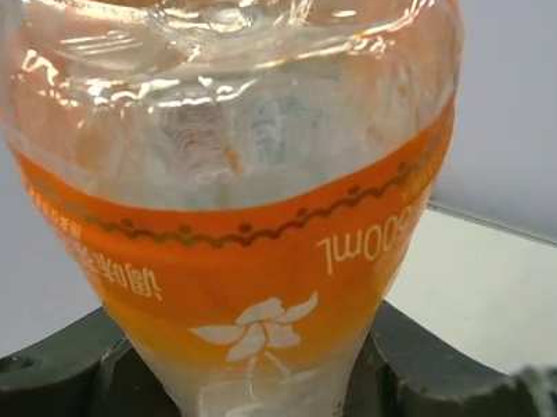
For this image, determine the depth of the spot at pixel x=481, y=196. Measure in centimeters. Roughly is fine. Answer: 90 centimeters.
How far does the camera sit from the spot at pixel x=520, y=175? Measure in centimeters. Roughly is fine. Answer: 82 centimeters.
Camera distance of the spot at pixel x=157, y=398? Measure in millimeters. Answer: 98 millimeters.
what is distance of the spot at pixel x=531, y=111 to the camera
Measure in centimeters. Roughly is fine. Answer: 75 centimeters.
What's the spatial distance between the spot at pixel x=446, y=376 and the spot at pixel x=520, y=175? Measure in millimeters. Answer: 829 millimeters.
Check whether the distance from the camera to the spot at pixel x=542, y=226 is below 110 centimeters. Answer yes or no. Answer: Yes.
